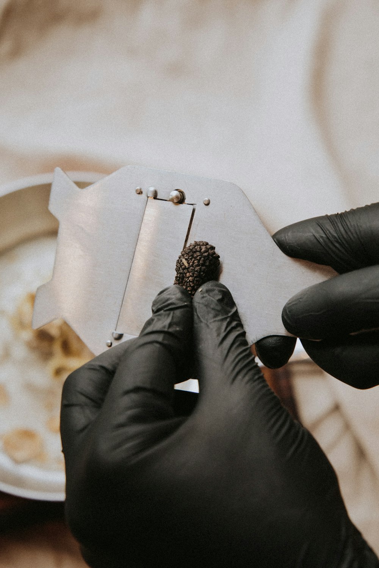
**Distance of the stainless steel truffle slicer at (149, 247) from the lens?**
From where the picture was taken, the stainless steel truffle slicer at (149, 247) is about 23.9 centimetres away.

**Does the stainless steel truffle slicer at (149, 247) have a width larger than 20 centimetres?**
No

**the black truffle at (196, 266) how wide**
The breadth of the black truffle at (196, 266) is about 2.2 centimetres.

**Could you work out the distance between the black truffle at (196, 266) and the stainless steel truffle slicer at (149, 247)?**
The straight-line distance between the black truffle at (196, 266) and the stainless steel truffle slicer at (149, 247) is 3.0 centimetres.

